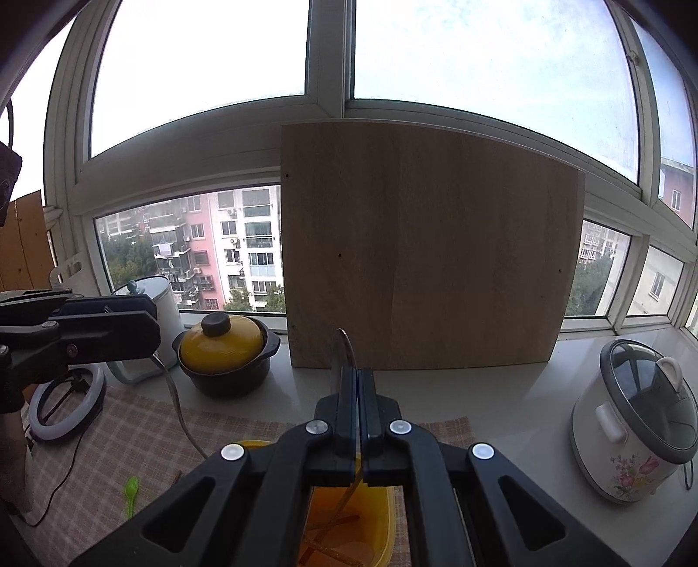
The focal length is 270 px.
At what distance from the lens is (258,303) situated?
57.8cm

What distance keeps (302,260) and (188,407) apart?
31.6 cm

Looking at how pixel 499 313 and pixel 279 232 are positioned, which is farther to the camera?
pixel 279 232

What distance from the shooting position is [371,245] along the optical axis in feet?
1.29

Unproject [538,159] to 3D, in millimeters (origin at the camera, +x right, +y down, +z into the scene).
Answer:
(319, -245, 326)

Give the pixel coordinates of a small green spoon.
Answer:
(131, 488)

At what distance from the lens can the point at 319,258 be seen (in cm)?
40.2

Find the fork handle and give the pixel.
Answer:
[178, 410]

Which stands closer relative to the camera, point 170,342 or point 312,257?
point 312,257

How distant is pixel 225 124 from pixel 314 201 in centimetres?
21.8

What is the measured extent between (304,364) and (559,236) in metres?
0.53

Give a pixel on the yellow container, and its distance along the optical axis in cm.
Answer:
[388, 527], 13.2 cm

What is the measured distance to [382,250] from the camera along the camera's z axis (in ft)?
1.30

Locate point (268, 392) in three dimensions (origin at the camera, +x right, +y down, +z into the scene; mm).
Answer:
(-140, 150, 420)

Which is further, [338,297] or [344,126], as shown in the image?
[338,297]

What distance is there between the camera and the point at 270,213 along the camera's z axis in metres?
0.48

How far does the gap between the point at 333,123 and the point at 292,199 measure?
5.15 inches

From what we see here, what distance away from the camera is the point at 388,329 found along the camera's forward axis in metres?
0.45

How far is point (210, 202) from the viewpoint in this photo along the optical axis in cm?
47.0

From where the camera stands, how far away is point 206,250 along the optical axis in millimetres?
521
